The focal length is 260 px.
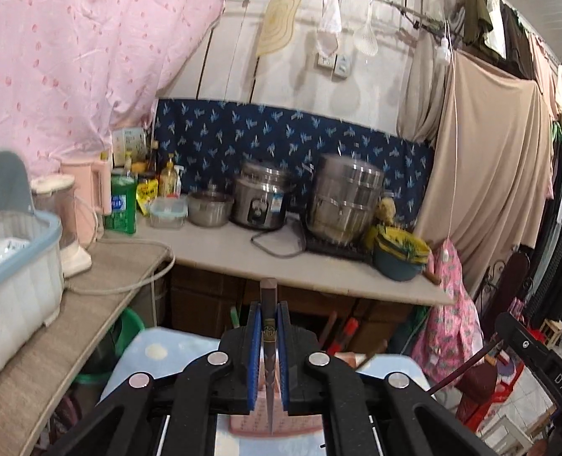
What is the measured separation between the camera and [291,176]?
3.544 feet

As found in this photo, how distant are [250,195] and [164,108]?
2.241ft

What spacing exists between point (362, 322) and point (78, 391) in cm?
103.3

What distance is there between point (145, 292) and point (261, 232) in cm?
51.4

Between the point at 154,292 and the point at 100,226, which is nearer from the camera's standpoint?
the point at 100,226

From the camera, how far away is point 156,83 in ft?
3.061

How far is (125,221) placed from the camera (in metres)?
0.731

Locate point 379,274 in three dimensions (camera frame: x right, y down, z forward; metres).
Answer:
(0.378, 0.176, 0.927)

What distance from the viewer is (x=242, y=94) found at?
1194 mm

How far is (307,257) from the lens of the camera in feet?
3.060

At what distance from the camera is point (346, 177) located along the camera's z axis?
0.885 meters

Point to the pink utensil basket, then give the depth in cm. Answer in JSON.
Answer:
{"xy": [278, 424], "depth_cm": 30.3}

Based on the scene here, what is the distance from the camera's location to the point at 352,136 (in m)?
1.171

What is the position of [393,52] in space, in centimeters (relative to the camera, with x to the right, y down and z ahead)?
(64.7, -100.3, 111.0)

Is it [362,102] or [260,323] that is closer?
[260,323]

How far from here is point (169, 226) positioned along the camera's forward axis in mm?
878

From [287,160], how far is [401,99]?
2.526ft

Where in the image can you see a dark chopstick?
(269, 346)

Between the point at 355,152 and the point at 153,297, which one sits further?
the point at 355,152
